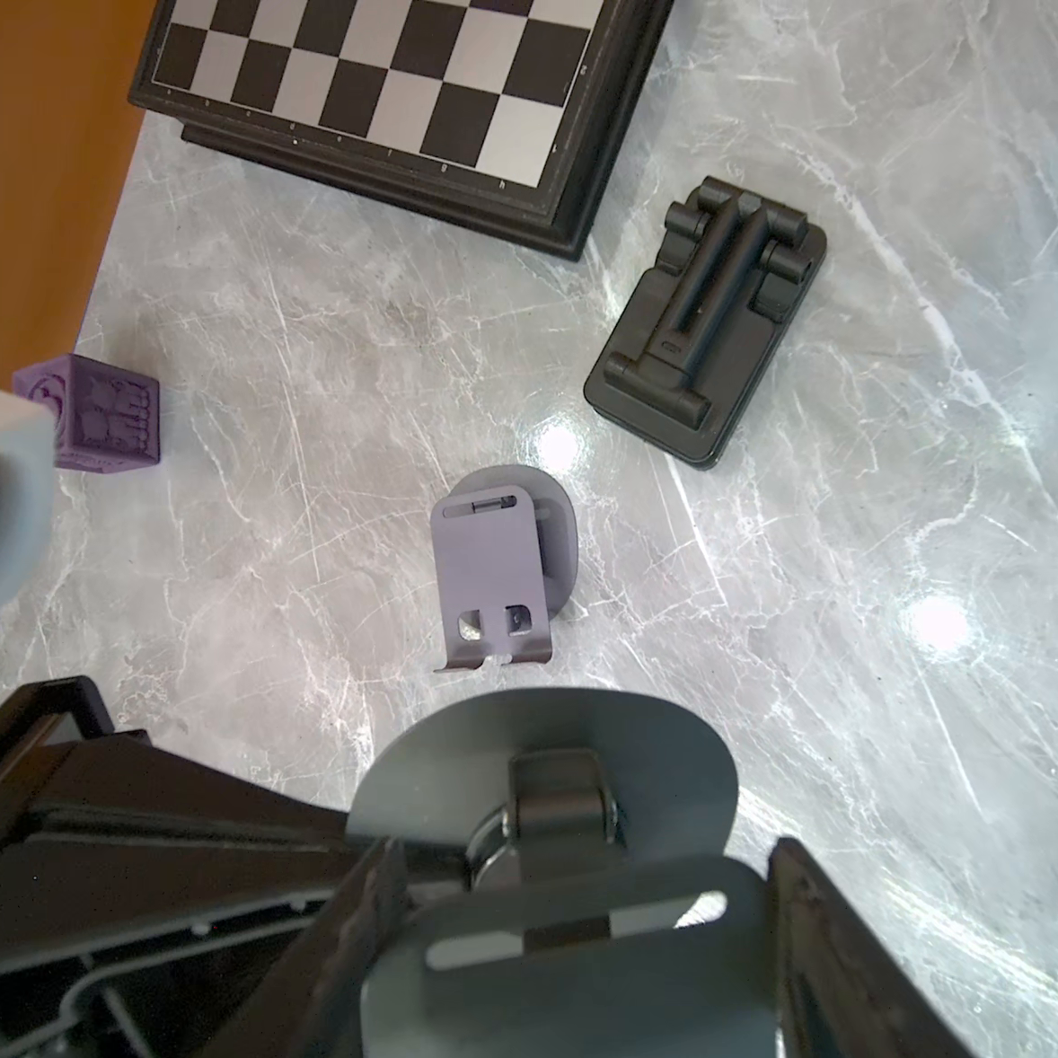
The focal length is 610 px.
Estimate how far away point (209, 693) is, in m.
0.39
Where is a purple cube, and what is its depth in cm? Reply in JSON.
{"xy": [101, 401], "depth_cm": 37.7}
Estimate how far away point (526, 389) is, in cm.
32.4
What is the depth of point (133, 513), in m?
0.42
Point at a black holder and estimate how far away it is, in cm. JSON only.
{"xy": [711, 308], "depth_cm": 26.2}
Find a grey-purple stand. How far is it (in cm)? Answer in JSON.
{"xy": [502, 522], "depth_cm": 30.0}
